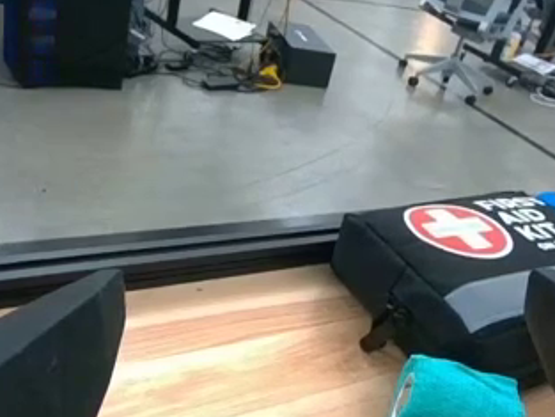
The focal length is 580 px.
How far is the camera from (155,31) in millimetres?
3449

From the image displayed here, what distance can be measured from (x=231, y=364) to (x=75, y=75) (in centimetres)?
259.8

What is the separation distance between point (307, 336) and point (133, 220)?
1605 millimetres

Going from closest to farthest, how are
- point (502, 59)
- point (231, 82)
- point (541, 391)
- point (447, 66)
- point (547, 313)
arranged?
point (547, 313) → point (541, 391) → point (231, 82) → point (447, 66) → point (502, 59)

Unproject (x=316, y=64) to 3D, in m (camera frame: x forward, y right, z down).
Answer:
(3.254, 0.221, -0.821)

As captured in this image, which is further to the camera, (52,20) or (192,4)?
(192,4)

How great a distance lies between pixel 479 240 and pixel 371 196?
203.1 cm

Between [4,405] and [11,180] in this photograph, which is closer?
[4,405]

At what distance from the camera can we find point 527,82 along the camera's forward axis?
426.7cm

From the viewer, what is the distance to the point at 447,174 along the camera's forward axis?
106.55 inches

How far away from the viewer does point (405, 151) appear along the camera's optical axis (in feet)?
9.278

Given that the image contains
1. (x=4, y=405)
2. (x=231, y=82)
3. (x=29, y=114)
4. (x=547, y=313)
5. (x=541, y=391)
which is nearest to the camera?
(x=4, y=405)

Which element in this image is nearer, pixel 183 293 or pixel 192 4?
pixel 183 293

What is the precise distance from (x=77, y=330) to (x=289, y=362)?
0.796ft

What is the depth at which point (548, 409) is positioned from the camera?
33.1 centimetres

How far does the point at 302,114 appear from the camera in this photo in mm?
2951

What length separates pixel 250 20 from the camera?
3.932 m

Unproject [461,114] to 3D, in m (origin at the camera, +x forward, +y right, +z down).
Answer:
(3.475, 1.121, -0.574)

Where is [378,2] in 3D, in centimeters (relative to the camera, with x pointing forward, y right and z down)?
(509.8, 90.7, -185.1)

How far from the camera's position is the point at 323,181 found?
7.790 ft

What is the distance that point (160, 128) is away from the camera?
8.106 feet

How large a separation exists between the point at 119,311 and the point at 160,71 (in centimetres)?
307.8

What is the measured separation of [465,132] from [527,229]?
9.883ft
